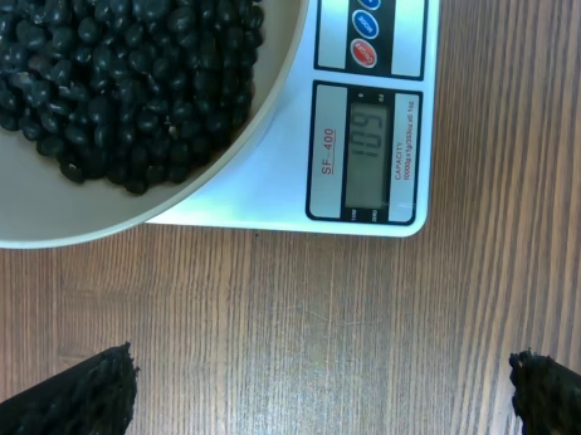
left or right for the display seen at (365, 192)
right

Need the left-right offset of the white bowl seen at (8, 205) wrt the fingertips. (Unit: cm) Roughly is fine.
12 to the left

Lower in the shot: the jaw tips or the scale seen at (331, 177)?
the jaw tips

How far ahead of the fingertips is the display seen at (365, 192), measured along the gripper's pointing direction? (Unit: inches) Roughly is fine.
5

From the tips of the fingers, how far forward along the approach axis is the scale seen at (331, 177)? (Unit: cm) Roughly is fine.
12

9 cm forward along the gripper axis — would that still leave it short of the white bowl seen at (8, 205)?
no

